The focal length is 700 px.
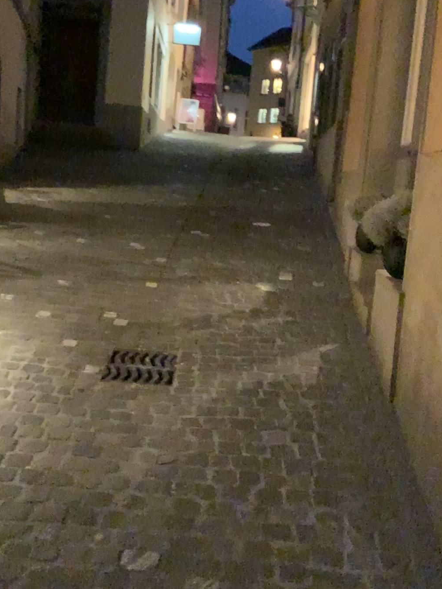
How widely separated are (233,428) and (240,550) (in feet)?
2.75

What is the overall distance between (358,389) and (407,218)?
34.5 inches

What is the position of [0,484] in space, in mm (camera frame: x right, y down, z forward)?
(-782, 674, 2496)

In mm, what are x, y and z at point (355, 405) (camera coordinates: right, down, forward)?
(632, 522, 3344)

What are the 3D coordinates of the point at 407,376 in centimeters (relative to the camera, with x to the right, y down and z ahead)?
(83, 36, 317)

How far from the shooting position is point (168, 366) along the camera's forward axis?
3.71m

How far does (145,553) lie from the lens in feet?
7.24

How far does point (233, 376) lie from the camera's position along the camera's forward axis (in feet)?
11.9

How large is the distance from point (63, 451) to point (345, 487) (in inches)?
43.2

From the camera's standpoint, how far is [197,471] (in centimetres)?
272

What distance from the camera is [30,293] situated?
461 cm

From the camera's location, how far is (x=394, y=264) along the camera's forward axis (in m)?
3.54

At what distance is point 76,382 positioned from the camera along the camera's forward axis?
3.41 m

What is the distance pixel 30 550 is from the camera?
217 cm

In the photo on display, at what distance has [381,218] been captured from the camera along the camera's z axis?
155 inches
